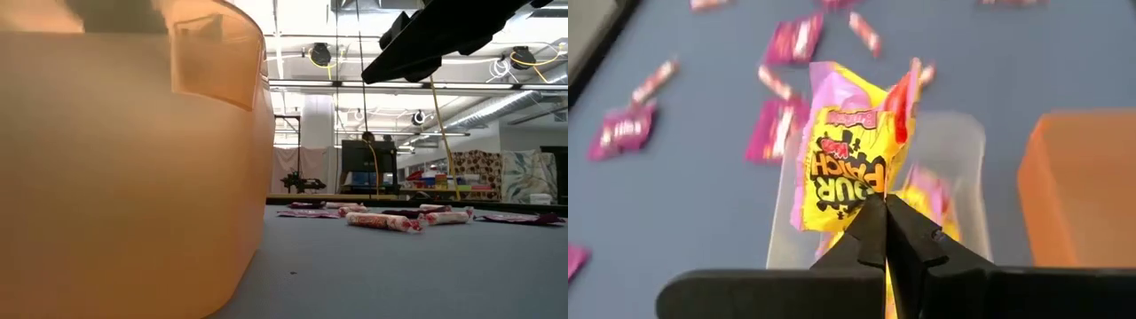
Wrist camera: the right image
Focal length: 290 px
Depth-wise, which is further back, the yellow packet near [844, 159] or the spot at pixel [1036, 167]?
The spot at pixel [1036, 167]
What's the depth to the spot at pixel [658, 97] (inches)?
Approx. 15.0 inches
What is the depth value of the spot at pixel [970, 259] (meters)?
Approx. 0.061 meters
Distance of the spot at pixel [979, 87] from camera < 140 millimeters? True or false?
False
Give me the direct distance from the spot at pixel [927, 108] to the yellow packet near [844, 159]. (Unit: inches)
Approx. 8.8 inches
